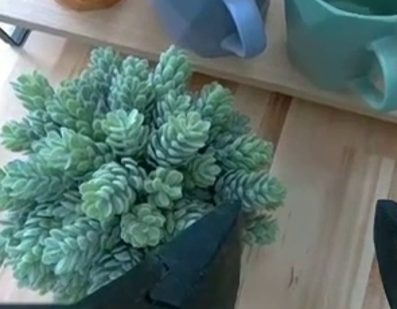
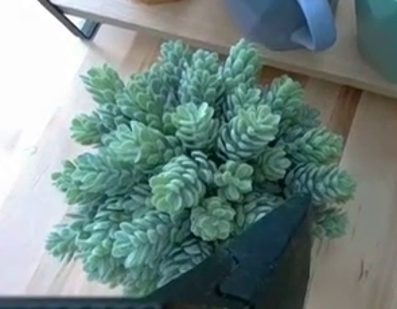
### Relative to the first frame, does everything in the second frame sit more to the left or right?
right

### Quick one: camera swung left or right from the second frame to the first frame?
right

